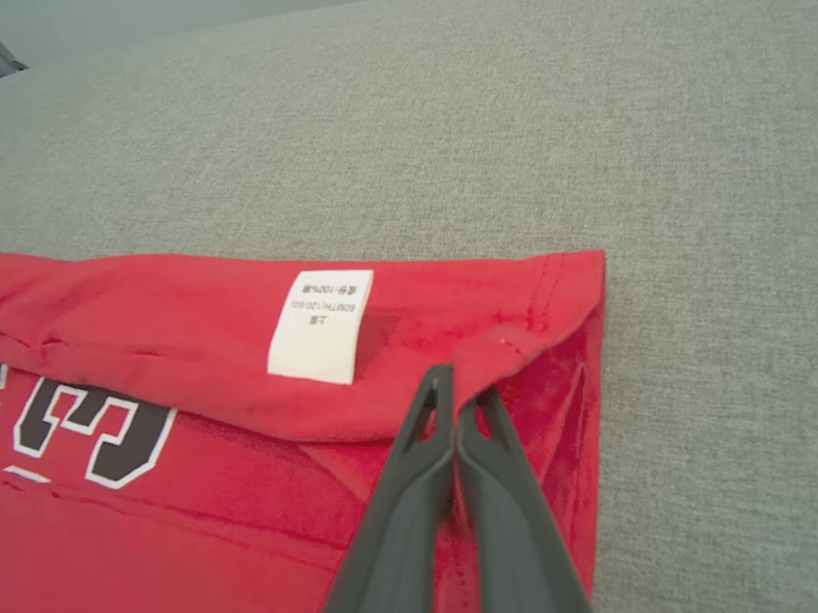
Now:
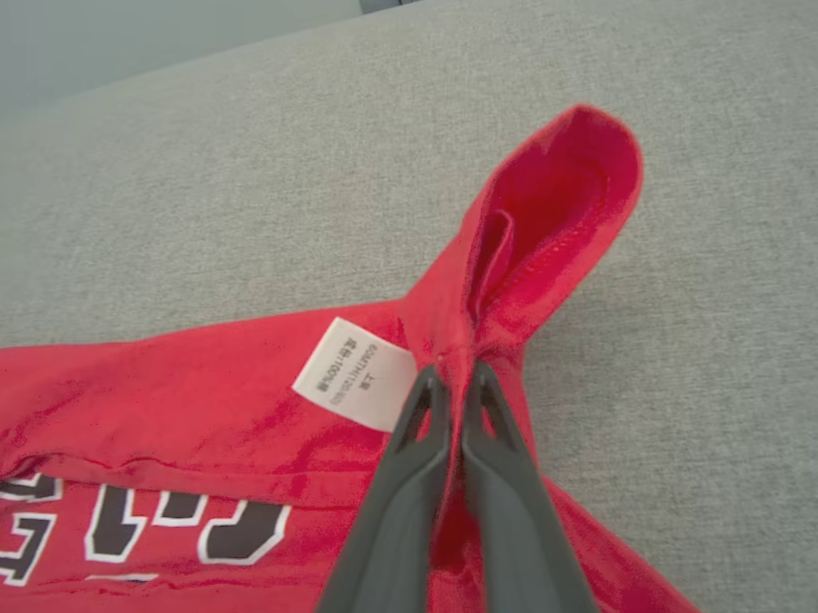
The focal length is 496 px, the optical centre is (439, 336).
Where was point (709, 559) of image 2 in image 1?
out of view
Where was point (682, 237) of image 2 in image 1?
out of view
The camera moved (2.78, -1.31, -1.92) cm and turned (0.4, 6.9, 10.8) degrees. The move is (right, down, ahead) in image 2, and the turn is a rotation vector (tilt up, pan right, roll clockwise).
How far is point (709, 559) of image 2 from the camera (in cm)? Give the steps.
Same point in image 1: out of view, so can't triangulate
Estimated depth ≈ 13.7 cm
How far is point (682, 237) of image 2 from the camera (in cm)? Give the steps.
Same point in image 1: out of view, so can't triangulate
Estimated depth ≈ 18.2 cm
